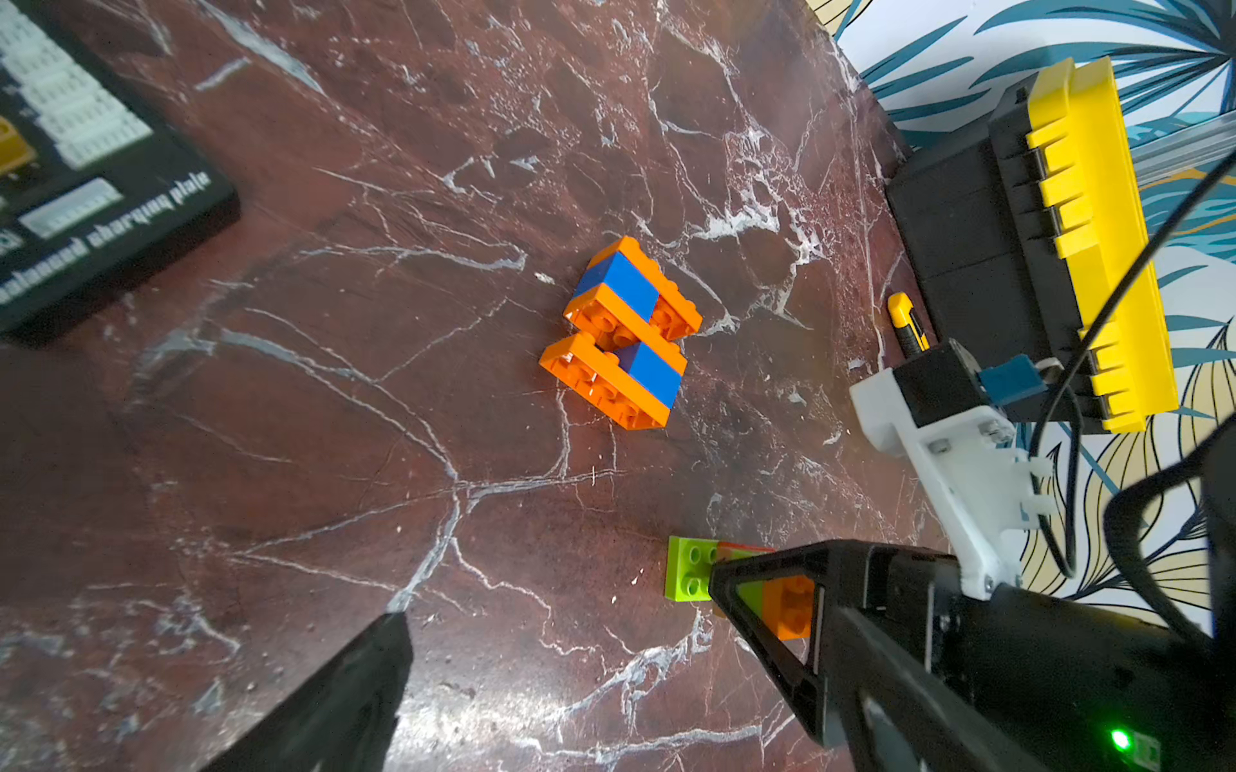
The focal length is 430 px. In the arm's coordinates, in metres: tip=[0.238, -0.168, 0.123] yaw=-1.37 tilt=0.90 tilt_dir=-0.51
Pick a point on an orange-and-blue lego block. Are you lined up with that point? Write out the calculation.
Orange-and-blue lego block: at (622, 336)
Going straight down, the gripper lands at: (448, 551)
Offset right in the image: about 0.075 m
Offset up in the image: about 0.094 m
Image right, in the arm's axes = (cos(yaw), sin(yaw)) = (cos(-1.37), sin(-1.37)) = (0.199, -0.980)
Image up, in the arm's axes = (-sin(yaw), cos(yaw)) = (0.980, 0.199)
Move = offset right * image right + offset up * image up = 0.075 * (0.199, -0.980) + 0.094 * (0.980, 0.199) = (0.107, -0.055) m
New position = tip + move = (0.238, -0.168) + (0.107, -0.055) = (0.345, -0.223) m
Length of the move = sqrt(0.107^2 + (-0.055)^2) = 0.120 m
Lined up (within 0.02 m)? 0.120 >= 0.02, so no
